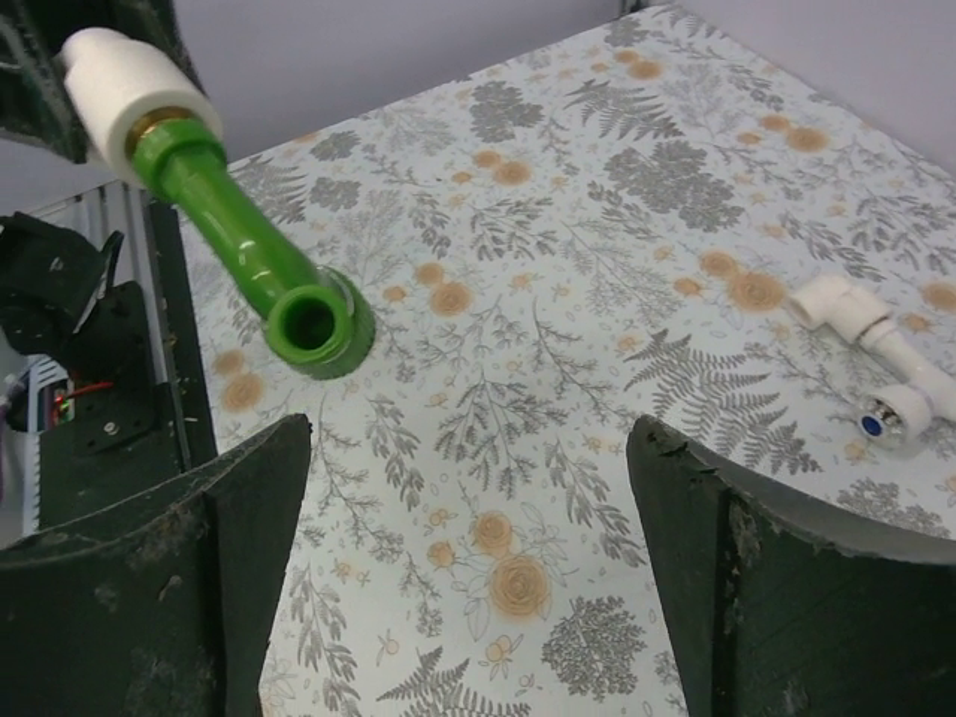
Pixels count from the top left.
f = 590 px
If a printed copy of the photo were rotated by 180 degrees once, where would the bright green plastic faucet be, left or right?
right
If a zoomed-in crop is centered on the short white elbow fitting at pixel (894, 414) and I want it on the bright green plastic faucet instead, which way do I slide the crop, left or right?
left
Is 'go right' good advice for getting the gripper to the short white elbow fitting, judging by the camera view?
yes
